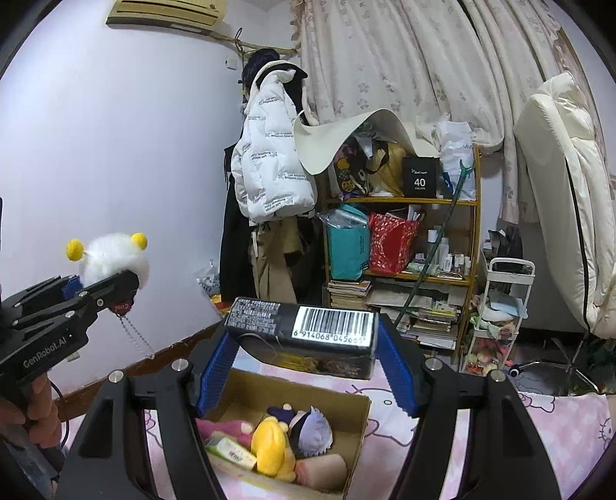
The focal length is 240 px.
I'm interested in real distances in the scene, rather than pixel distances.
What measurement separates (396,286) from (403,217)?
32.6cm

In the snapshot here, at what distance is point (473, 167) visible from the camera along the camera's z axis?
0.698 m

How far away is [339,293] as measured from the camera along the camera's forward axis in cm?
111.0

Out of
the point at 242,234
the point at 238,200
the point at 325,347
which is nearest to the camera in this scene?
the point at 325,347

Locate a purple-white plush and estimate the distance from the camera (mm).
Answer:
(312,431), 260 mm

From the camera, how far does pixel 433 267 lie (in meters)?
0.904

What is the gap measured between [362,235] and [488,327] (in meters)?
0.642

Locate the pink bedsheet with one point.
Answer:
(568, 439)

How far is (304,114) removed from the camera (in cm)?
108.1

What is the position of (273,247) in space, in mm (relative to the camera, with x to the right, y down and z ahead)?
(-158, -40, 1142)

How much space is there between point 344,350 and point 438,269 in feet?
3.269

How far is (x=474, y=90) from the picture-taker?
680mm

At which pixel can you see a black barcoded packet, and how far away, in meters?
(303,330), 0.090 meters

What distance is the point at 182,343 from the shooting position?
1.154m

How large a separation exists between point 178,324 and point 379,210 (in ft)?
3.887

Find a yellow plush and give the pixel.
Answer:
(273, 446)

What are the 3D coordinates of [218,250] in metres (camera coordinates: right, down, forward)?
(-0.496, -0.029, 1.281)

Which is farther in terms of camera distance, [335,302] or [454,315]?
[335,302]

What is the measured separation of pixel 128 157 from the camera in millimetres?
825

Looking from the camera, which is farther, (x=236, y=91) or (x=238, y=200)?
(x=236, y=91)

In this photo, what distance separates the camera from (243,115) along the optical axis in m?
1.309
